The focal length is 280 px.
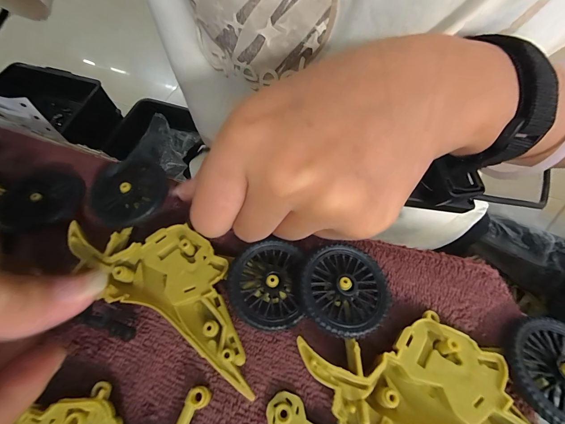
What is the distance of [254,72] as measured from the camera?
19.0 centimetres

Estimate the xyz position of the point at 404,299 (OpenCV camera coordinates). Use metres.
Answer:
(0.053, 0.038, 0.121)

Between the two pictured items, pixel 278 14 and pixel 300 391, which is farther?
pixel 278 14

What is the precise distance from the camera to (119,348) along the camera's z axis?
0.116 m

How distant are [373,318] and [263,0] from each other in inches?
6.68

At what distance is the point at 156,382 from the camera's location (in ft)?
0.365

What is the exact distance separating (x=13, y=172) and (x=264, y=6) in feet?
0.560

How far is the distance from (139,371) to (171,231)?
0.059 meters

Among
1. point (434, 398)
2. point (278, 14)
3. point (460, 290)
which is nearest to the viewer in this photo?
point (434, 398)

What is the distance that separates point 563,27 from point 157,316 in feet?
0.823

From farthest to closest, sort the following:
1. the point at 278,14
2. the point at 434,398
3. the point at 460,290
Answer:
the point at 278,14, the point at 460,290, the point at 434,398

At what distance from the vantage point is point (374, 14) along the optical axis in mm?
140

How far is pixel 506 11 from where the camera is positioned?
0.403ft

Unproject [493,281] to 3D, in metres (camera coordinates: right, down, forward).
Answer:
(0.094, 0.031, 0.123)

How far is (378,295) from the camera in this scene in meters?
0.115

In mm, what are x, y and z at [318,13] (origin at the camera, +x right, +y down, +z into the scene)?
(20, -110, 153)

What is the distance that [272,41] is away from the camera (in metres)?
0.170

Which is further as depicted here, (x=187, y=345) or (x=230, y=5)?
(x=230, y=5)

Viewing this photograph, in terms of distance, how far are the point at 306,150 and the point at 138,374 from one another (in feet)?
0.365

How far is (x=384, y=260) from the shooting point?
13.1 cm

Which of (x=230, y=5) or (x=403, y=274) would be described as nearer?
(x=403, y=274)

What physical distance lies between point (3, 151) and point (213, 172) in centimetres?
16.3

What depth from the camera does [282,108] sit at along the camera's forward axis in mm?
87
